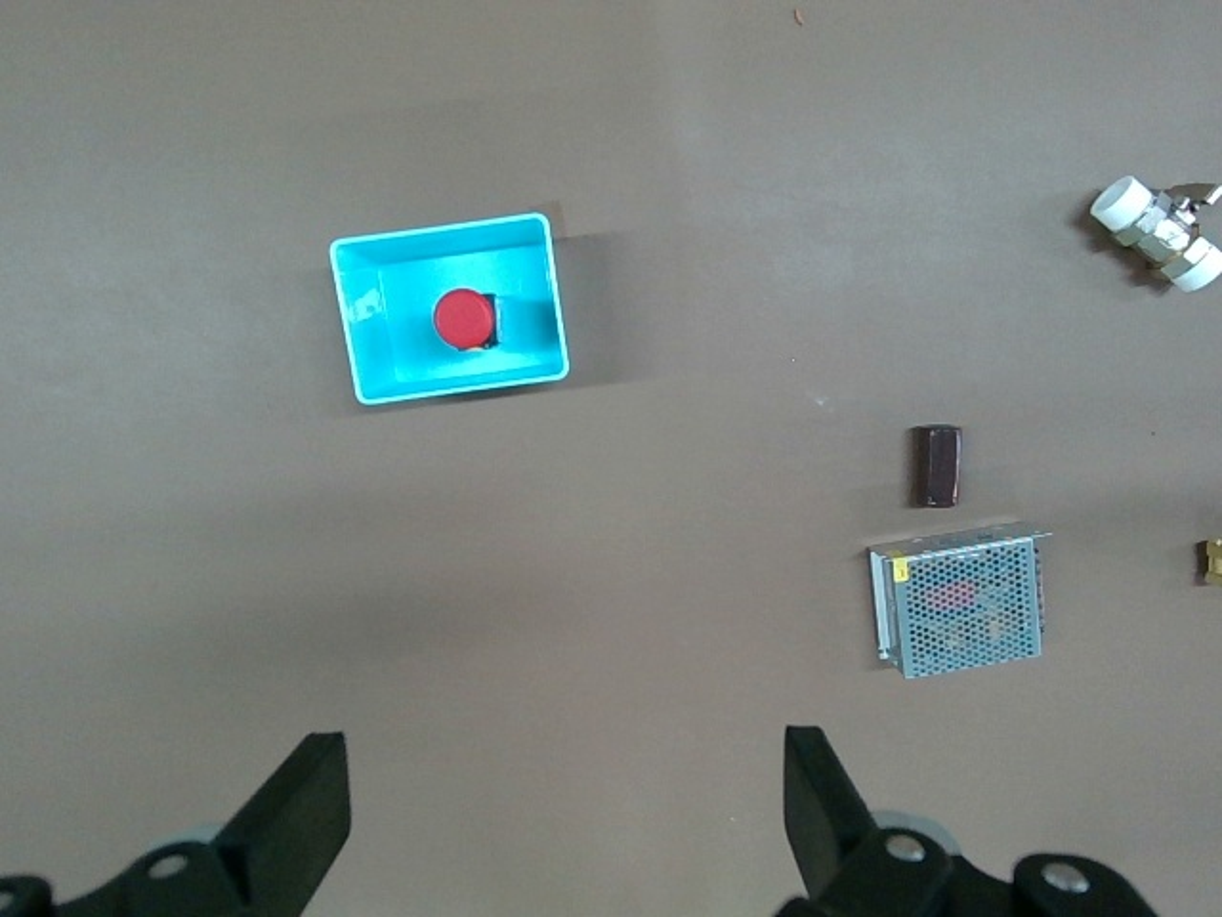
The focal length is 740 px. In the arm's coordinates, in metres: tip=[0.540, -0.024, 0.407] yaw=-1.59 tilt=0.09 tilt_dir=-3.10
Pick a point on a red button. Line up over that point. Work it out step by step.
Red button: pixel (464, 316)
Where the gripper would land: (600, 455)
Error right in the image ≈ -0.084 m
Error up in the image ≈ 0.105 m
Image right, in the arm's axes = (cos(yaw), sin(yaw)) = (cos(-1.59), sin(-1.59)) = (-0.019, -1.000)
Image up, in the arm's axes = (-sin(yaw), cos(yaw)) = (1.000, -0.019)
Move = error right * image right + error up * image up = -0.084 * (-0.019, -1.000) + 0.105 * (1.000, -0.019) = (0.107, 0.082) m
Goal = tip + move = (0.540, -0.024) + (0.107, 0.082) = (0.647, 0.058) m
Length of the move = sqrt(0.107^2 + 0.082^2) = 0.135 m
Lined up before the move (within 0.02 m)? 0.135 >= 0.02, so no
